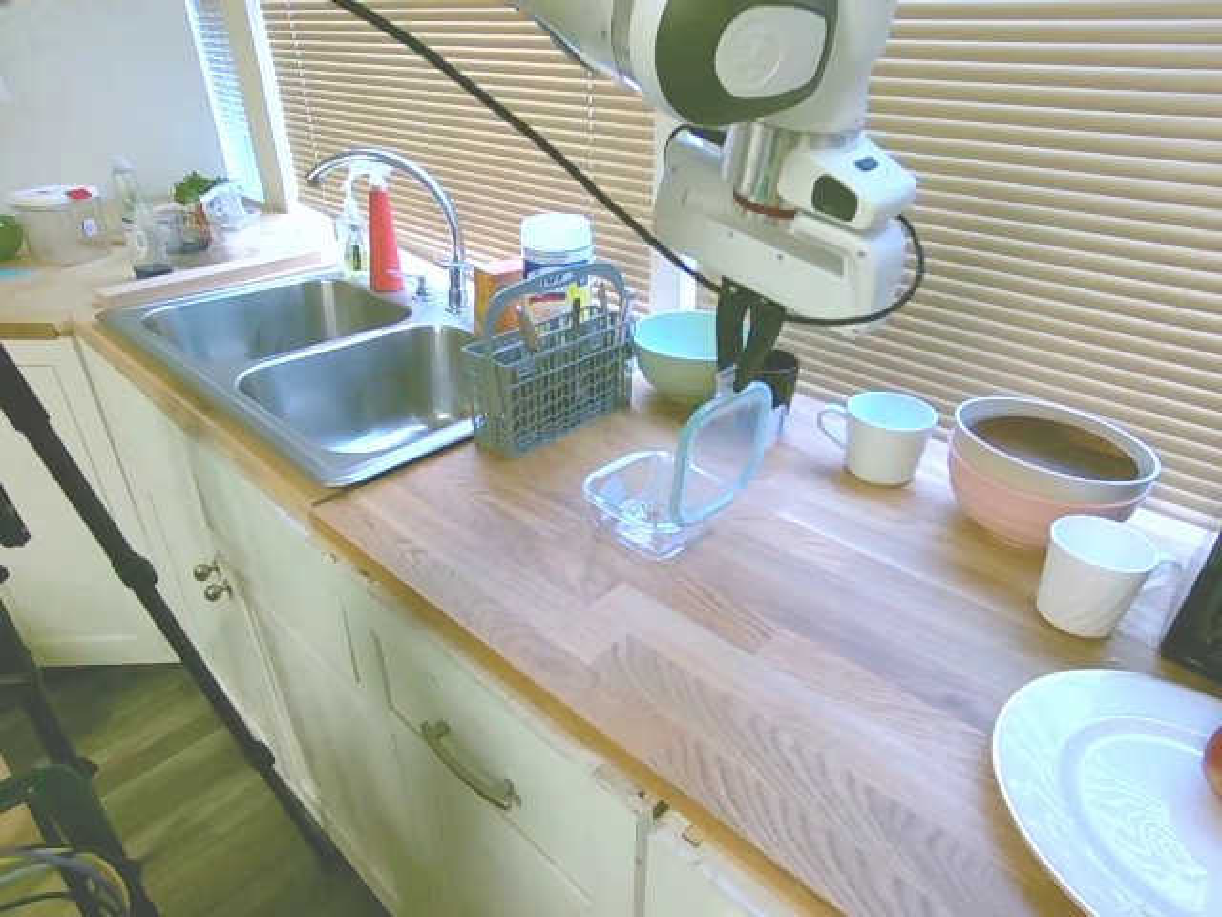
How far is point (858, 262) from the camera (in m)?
0.48
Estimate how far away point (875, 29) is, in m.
0.42
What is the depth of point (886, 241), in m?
0.47
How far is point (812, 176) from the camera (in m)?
0.46
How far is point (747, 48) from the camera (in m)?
0.38
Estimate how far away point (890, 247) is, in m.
0.47
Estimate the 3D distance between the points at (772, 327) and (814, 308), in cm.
5.4
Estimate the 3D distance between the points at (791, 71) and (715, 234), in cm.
16.3
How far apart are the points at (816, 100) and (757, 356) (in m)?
0.20
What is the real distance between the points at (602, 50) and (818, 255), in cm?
19.0
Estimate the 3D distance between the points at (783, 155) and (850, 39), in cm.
7.0
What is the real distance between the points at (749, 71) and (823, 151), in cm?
9.1
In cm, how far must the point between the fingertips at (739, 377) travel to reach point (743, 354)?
3.3
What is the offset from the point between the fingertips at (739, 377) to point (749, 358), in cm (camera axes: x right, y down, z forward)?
0.2, -1.2, -3.2
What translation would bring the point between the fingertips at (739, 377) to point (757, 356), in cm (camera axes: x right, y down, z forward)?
0.8, -1.3, -3.4
